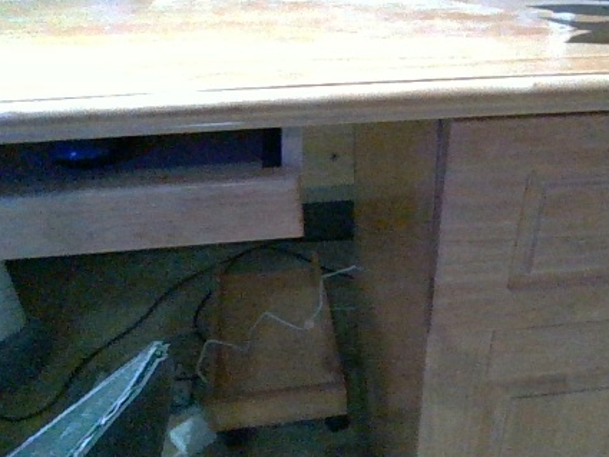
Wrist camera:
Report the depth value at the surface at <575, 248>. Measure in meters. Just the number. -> 0.434
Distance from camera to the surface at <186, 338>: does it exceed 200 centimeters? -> No
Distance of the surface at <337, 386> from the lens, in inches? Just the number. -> 39.0
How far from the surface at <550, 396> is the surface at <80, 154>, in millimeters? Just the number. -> 458
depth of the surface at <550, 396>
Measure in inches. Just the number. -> 20.8
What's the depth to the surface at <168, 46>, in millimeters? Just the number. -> 478
